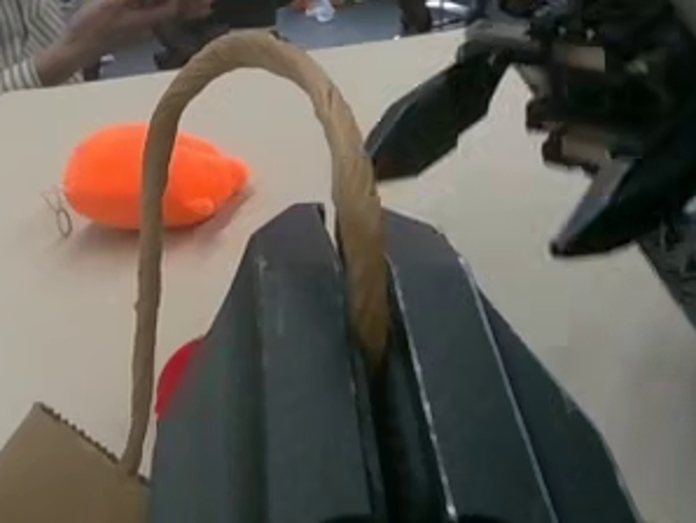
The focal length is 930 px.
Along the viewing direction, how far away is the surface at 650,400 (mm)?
404mm

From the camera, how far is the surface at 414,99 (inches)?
13.1in

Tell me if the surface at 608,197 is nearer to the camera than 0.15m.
no

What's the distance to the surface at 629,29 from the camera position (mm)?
305mm

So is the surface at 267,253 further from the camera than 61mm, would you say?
yes

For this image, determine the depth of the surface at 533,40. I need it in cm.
32.1cm

